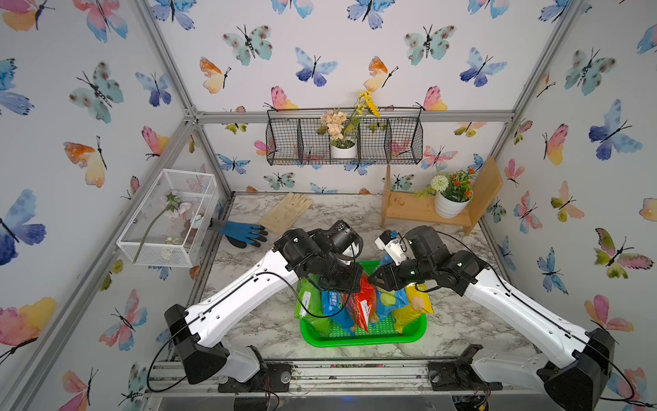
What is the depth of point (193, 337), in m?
0.389
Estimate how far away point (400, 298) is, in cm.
71.2
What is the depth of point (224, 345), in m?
0.504
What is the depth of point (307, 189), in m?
1.251
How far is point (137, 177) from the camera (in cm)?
73.7
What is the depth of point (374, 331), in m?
0.842
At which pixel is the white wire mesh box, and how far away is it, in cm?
(168, 227), 74.0 cm
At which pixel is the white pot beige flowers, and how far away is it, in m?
(343, 141), 0.914 m
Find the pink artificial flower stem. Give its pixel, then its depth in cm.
(170, 204), 75.4 cm
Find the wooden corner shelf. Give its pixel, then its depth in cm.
(396, 204), 109.4 cm
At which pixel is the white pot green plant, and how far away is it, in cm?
(453, 192), 97.8 cm
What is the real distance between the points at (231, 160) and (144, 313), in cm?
65.7
